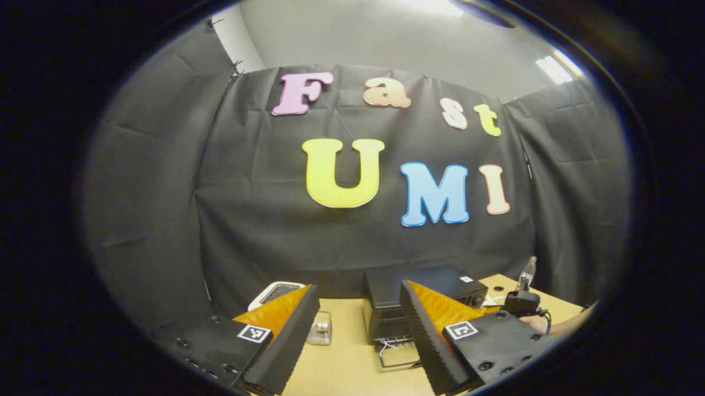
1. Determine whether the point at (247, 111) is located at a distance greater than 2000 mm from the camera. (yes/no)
no
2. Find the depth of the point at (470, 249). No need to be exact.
779 mm
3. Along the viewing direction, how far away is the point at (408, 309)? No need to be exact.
105 mm
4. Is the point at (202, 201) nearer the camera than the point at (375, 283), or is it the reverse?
the point at (375, 283)
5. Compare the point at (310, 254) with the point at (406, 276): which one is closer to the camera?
the point at (406, 276)
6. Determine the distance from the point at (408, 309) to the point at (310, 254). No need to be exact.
663 mm
